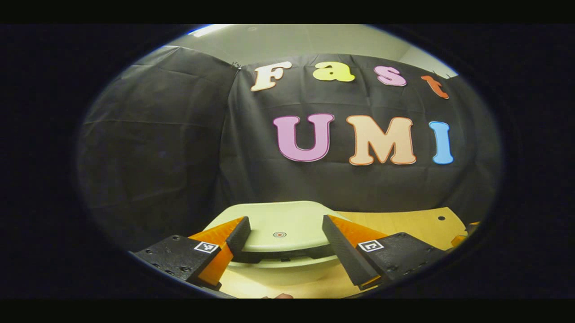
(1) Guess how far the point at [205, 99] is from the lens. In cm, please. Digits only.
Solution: 63.7
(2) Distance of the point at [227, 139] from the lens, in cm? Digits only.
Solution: 83.3
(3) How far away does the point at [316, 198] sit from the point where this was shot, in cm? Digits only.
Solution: 76.9
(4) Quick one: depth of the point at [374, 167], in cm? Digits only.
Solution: 59.3
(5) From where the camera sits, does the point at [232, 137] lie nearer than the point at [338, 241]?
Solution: no
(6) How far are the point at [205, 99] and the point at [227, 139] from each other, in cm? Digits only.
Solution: 32.7
